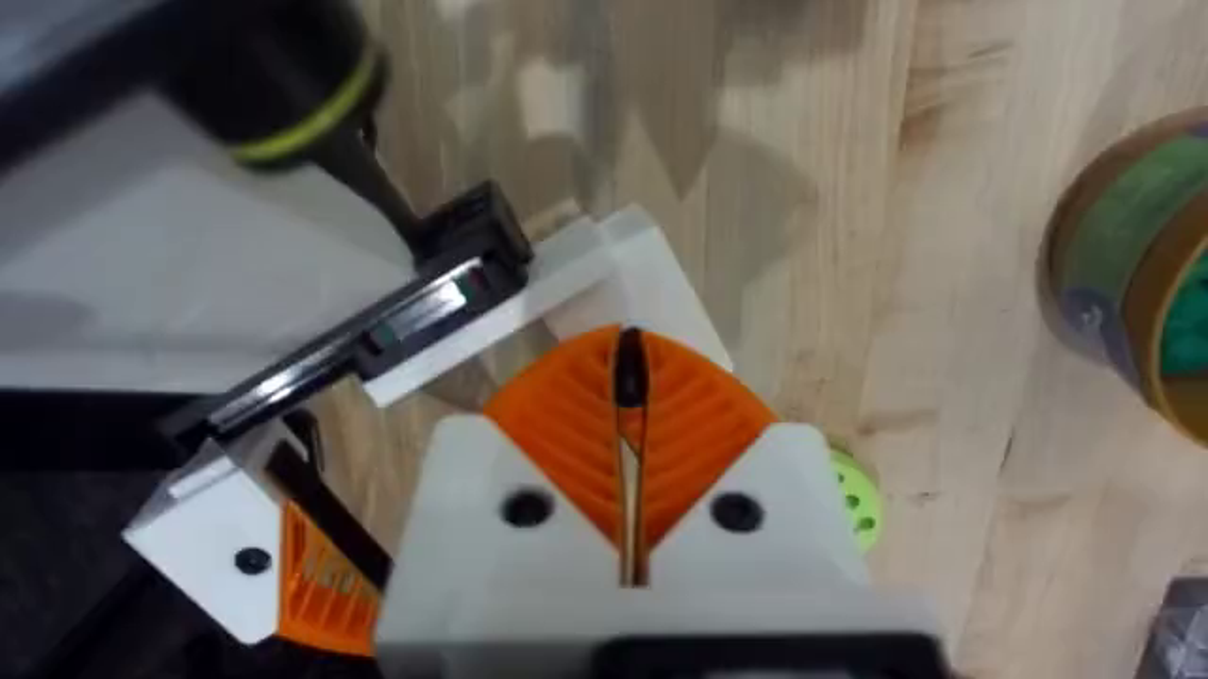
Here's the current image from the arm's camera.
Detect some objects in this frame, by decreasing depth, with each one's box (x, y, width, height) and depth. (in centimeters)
- lime green plastic disc: [830, 447, 53, 106]; 39.6 cm
- brown tape roll: [1042, 108, 166, 335]; 28.9 cm

